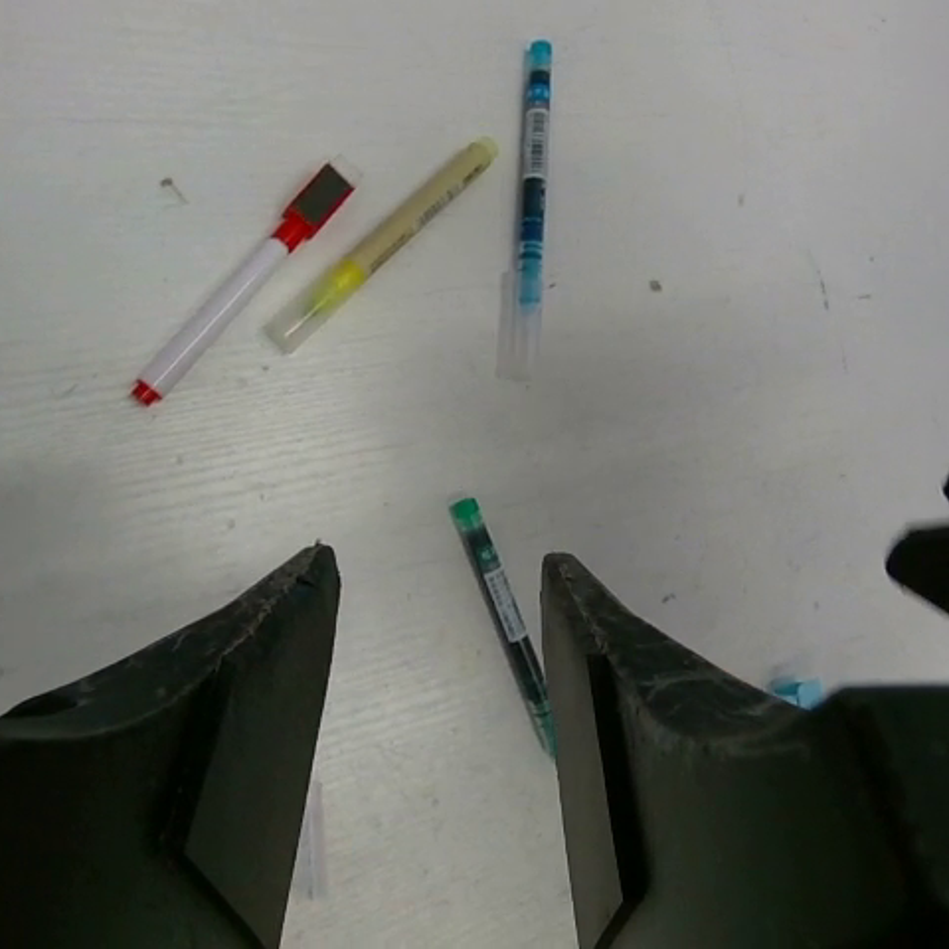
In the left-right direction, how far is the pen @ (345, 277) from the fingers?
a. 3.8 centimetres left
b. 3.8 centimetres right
a
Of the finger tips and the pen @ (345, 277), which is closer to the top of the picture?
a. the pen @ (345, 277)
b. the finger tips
a
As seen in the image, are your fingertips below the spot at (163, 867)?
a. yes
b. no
b
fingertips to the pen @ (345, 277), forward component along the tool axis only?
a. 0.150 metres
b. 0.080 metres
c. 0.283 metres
a
